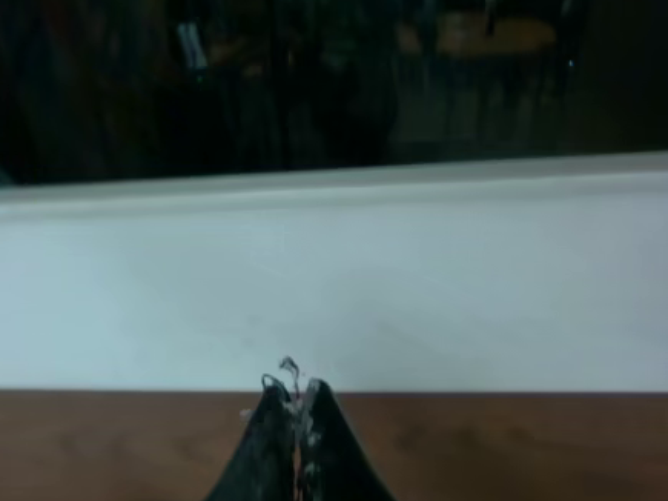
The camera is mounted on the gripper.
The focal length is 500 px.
> 10 inches: is the spot at (372, 214) farther than that from the camera?
Yep
> 40 inches: is the spot at (241, 215) farther than that from the camera?
Nope
> 63 inches: is the spot at (287, 337) farther than that from the camera?
Nope
> 10 inches: is the spot at (258, 146) farther than that from the camera?
Yep
> 50 inches: is the spot at (392, 278) farther than that from the camera?
Nope
> 15 inches: is the spot at (269, 205) farther than that from the camera?
Yep
> the depth at the spot at (72, 435) (inches)?
Roughly 29.3 inches.
> how far is it the spot at (258, 146) to the spot at (72, 435)
Answer in inches.
roughly 21.2 inches
